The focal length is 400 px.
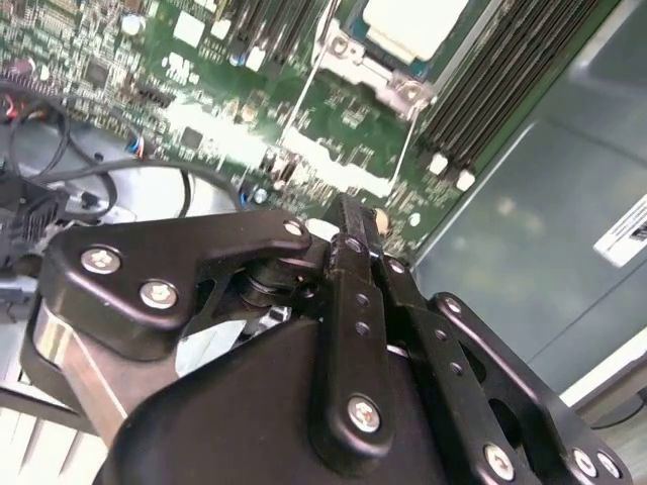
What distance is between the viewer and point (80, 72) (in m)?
0.220

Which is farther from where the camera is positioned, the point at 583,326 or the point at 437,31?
the point at 437,31

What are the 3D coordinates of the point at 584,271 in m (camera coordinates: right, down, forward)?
(0.105, 0.012, 0.158)

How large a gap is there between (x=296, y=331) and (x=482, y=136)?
204 mm

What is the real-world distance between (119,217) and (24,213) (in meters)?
0.107

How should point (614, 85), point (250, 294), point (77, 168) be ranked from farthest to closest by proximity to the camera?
point (77, 168), point (614, 85), point (250, 294)

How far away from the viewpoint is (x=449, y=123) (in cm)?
23.6

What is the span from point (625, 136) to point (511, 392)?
0.137 meters

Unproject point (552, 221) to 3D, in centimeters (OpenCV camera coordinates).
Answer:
(10.8, -0.9, 18.5)

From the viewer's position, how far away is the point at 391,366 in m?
0.087

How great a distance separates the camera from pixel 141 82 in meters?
0.223

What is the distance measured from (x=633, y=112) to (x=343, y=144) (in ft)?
0.465

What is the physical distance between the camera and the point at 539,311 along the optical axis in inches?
6.67

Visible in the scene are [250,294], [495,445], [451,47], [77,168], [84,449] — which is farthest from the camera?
[84,449]

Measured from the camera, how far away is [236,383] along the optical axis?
0.065 metres

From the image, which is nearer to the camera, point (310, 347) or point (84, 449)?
point (310, 347)

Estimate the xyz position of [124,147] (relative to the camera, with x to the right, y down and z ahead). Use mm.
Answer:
(-126, -60, 254)

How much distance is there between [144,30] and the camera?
21.1 cm

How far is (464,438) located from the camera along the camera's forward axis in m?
0.067

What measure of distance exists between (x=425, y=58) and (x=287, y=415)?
20.2 centimetres

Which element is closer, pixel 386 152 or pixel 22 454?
pixel 386 152

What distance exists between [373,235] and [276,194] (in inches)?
4.92

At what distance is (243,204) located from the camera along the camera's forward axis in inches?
9.28
